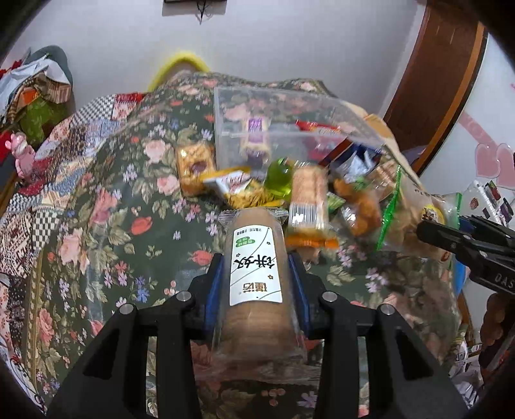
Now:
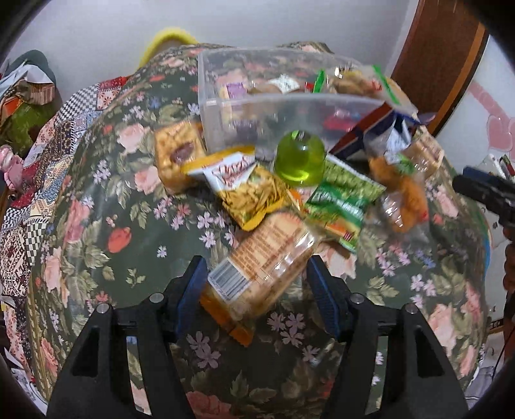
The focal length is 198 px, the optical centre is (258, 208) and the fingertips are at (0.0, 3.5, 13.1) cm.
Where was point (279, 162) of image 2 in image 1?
[268, 180]
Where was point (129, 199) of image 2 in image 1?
[151, 197]
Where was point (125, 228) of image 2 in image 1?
[147, 218]
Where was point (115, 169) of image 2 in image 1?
[141, 173]
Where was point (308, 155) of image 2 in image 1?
[289, 177]
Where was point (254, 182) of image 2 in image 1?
[249, 190]
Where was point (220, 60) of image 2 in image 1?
[229, 95]
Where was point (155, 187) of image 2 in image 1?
[173, 190]
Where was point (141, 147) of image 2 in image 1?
[163, 159]
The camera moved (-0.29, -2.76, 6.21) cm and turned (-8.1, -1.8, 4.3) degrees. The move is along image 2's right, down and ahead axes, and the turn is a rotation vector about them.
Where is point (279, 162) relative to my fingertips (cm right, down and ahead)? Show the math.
Match in image 1: (268, 180)
Lens distortion: too large to triangulate
Estimated depth ≈ 17.2 cm
Right of the camera = (x - centre x) · depth / focal length = (279 - 258) · 17.2 / 198 = 1.8 cm
Down from the camera = (y - centre y) · depth / focal length = (162 - 208) · 17.2 / 198 = -4.0 cm
Offset = (right, down, depth) - fingertips = (1.8, -4.0, 17.2) - (0.0, 3.5, 13.1) = (1.8, -7.5, 4.1) cm
If I closed now, would that point be between the fingertips? no
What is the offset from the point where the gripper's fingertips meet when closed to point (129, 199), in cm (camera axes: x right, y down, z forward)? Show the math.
Match in image 1: (151, 197)
Lens distortion: too large to triangulate
Estimated depth ≈ 16.9 cm
Right of the camera ≈ -12.9 cm
Down from the camera ≈ -0.9 cm
Offset = (right, down, depth) - fingertips = (-12.9, -0.9, 16.9) - (0.0, 3.5, 13.1) = (-12.9, -4.4, 3.8) cm
If I closed now, would that point be between the fingertips? no
